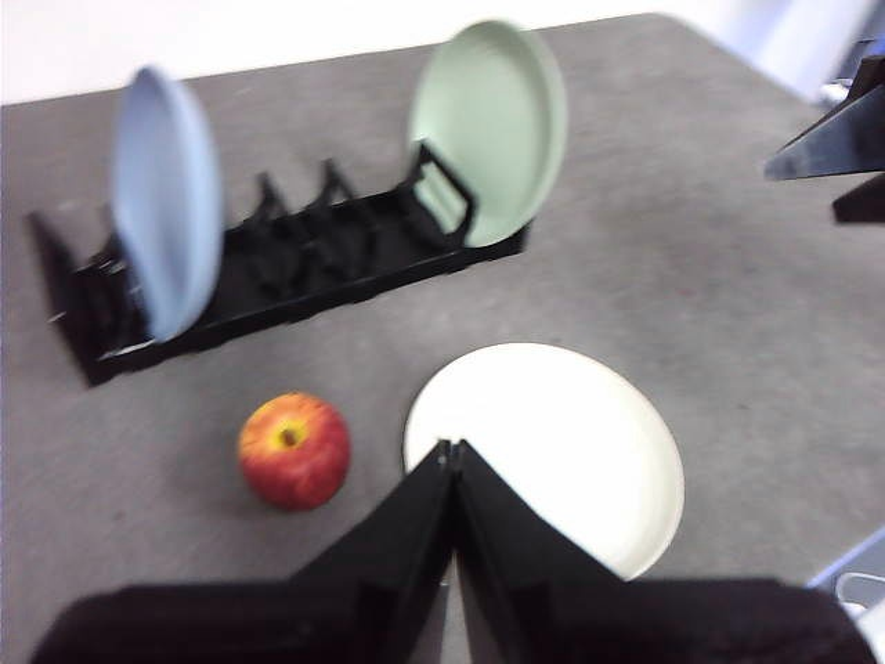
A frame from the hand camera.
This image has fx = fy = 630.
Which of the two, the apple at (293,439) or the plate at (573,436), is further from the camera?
The plate sits farther back.
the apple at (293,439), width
It measures about 2.7 inches.
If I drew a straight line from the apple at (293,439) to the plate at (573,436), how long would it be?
About 8.6 inches.
